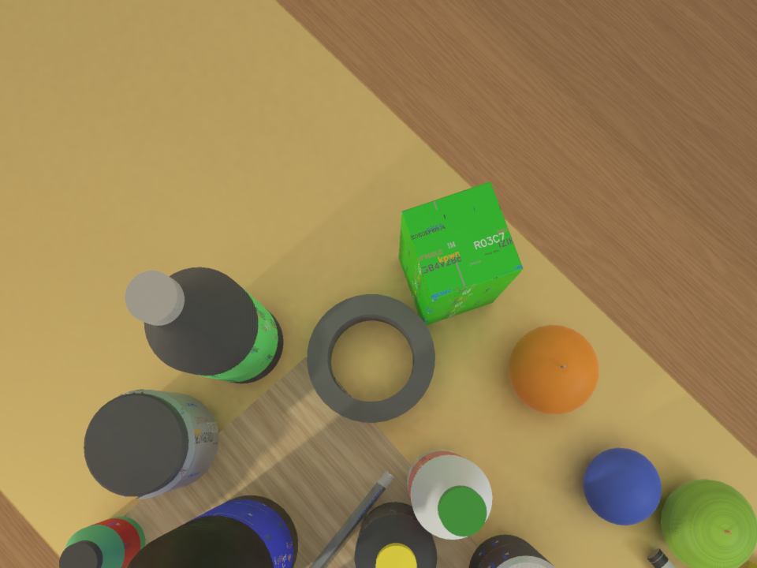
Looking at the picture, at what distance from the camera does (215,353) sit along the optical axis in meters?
0.56

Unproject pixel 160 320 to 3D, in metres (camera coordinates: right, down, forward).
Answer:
(-0.125, 0.021, 0.470)

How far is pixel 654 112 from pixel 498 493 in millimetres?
972

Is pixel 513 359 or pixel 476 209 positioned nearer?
pixel 476 209

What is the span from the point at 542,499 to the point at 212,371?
0.34m

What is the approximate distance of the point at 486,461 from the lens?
74.8 centimetres

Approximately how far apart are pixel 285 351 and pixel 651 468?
338mm

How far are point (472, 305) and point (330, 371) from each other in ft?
0.46

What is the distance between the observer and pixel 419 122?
1485mm

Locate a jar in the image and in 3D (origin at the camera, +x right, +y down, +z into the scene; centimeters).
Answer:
(150,442), at (-17.7, 12.3, 63.7)

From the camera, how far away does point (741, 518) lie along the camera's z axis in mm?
672

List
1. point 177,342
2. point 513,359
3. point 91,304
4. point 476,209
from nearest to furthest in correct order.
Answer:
point 177,342 < point 476,209 < point 513,359 < point 91,304

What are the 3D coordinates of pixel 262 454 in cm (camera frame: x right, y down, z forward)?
(-10.6, 15.5, 75.2)

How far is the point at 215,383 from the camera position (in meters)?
0.76

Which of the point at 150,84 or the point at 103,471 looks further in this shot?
the point at 150,84

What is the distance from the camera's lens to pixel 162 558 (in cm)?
49.3

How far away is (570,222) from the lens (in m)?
1.45

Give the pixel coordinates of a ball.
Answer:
[622,486]

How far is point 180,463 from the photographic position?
636 mm
